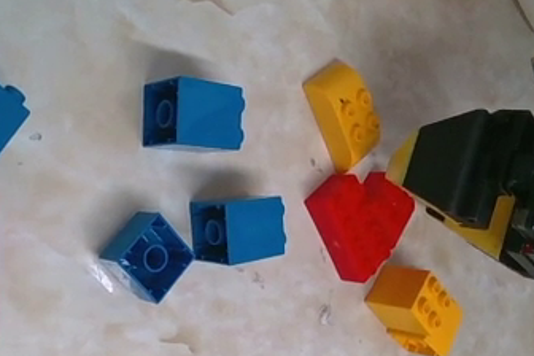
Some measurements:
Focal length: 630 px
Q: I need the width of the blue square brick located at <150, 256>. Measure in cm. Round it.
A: I'd say 4cm.
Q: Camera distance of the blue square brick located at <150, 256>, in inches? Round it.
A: Its depth is about 12in.
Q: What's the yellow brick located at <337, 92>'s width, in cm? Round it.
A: Just about 4cm.
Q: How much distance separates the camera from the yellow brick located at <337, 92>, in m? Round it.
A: Looks like 0.37m.
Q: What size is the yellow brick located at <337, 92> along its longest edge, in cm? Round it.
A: 6cm or so.
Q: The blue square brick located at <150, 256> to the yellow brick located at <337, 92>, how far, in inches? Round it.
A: About 6in, straight-line.
